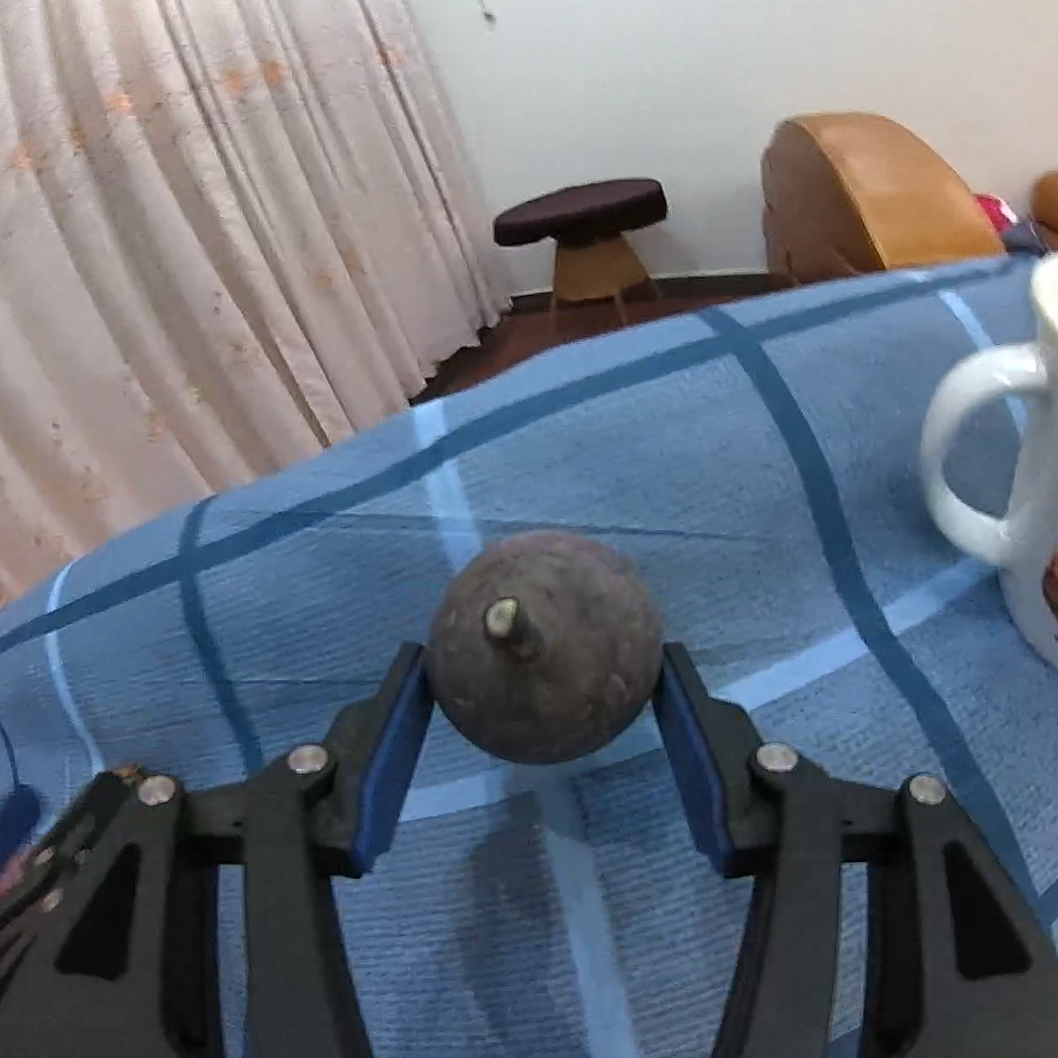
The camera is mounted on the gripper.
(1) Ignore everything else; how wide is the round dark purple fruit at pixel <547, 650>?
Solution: 1.8 inches
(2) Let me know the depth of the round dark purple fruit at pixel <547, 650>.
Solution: 3.6 inches
